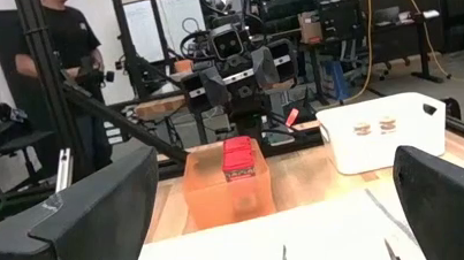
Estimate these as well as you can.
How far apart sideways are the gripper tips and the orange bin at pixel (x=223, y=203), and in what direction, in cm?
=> Left 4.7 centimetres.
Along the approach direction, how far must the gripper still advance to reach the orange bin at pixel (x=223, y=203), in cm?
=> 34.4 centimetres.
